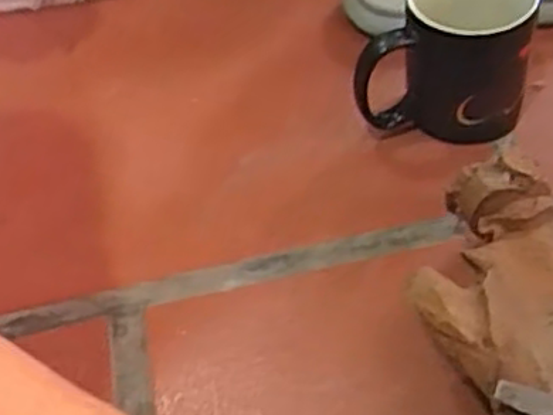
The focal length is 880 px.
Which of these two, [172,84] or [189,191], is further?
[172,84]

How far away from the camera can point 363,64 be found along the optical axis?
1.792ft

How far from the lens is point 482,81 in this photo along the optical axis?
1.732 feet

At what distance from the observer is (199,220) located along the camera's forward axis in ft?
1.86

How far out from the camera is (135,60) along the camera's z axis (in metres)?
0.67

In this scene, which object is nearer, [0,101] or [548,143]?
[548,143]

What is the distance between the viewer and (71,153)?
2.006ft

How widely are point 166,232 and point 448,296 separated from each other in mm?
212

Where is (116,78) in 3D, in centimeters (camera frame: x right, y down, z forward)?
(-11.8, -9.6, 65.3)

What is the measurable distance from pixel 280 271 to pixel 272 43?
206 mm

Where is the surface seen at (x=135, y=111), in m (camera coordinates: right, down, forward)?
(-0.101, -0.069, 0.629)

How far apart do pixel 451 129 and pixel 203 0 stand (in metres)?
0.26

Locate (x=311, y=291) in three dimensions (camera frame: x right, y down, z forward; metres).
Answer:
(0.021, 0.050, 0.531)

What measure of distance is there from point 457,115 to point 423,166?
4.1 cm

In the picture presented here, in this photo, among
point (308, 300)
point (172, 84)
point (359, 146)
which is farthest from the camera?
point (172, 84)

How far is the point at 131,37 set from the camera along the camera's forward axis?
691mm

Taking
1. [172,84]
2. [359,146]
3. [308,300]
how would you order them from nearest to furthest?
[308,300], [359,146], [172,84]

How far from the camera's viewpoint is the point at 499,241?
1.436 ft

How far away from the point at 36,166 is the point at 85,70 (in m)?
0.10

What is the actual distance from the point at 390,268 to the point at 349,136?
0.11m

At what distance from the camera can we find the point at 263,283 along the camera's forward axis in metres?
0.53

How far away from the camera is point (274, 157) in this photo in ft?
1.95

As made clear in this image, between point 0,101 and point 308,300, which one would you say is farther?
point 0,101
